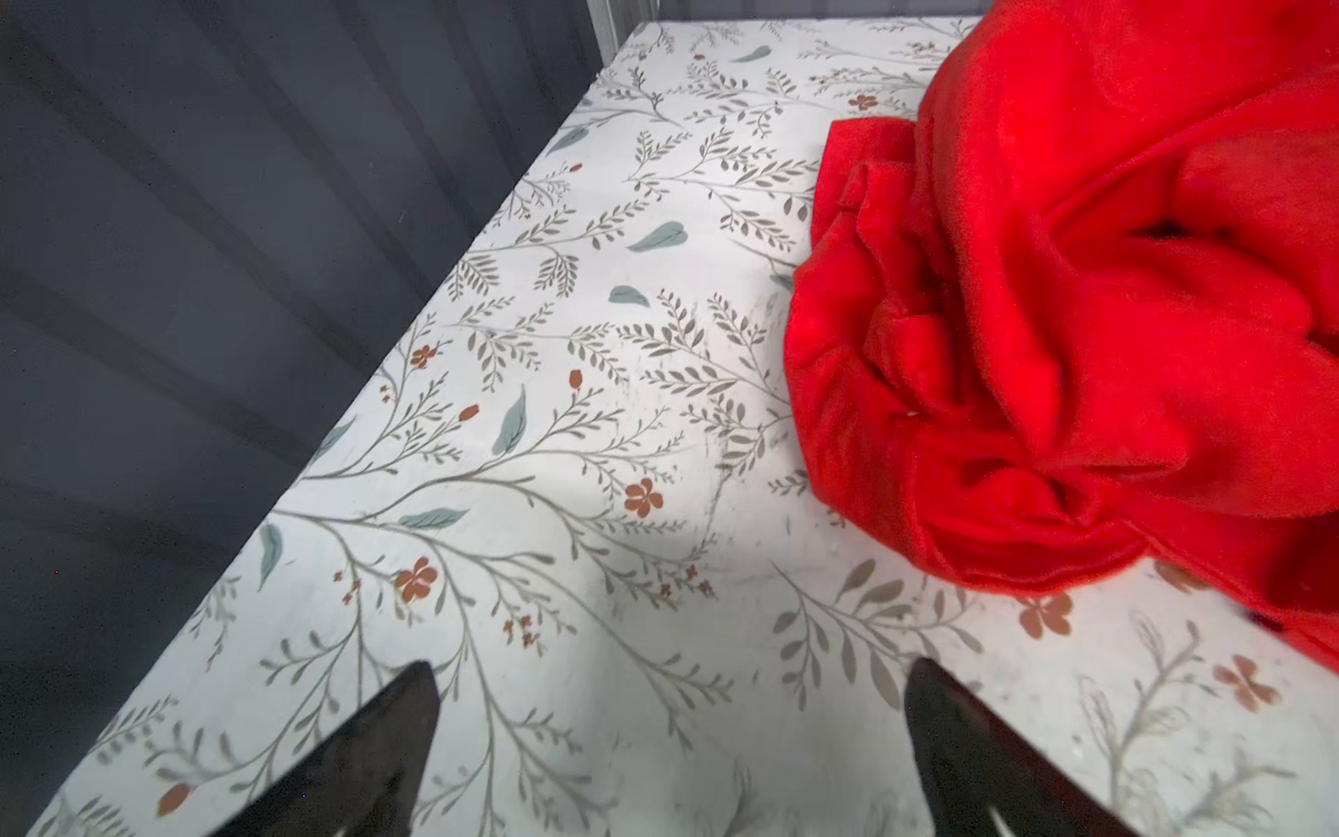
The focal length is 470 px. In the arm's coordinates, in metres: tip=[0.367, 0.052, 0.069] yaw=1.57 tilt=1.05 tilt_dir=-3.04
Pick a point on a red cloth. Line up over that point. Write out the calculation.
Red cloth: pixel (1062, 338)
Going straight down, the gripper lands at: (700, 709)
Offset right in the picture ≈ 0.089 m
Offset up in the picture ≈ 0.058 m
Picture right, in the arm's axes = (cos(yaw), sin(yaw)) = (cos(1.57), sin(1.57)) = (0.001, 1.000)
Picture up, in the arm's axes = (-sin(yaw), cos(yaw)) = (-1.000, 0.001)
Move = offset right · picture right + offset up · picture up = 0.089 · (0.001, 1.000) + 0.058 · (-1.000, 0.001) = (-0.058, 0.089) m
New position = tip + move = (0.367, 0.052) + (-0.058, 0.089) = (0.309, 0.141) m
Distance to move = √((-0.058)² + 0.089²) = 0.106 m
Lined up already (within 0.02 m)? 0.106 ≥ 0.02, so no
